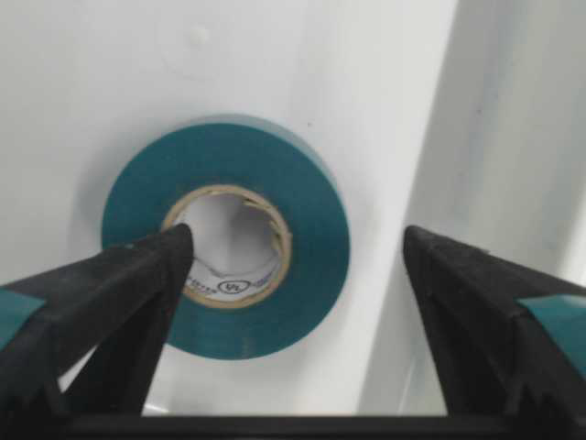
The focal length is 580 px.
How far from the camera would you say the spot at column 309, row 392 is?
About 20 centimetres
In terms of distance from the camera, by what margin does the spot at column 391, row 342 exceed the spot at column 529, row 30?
About 3 centimetres
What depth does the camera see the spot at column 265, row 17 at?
About 16 centimetres
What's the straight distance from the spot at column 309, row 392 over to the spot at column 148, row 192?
About 9 centimetres
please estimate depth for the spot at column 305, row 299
About 17 centimetres
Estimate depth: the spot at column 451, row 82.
About 17 centimetres
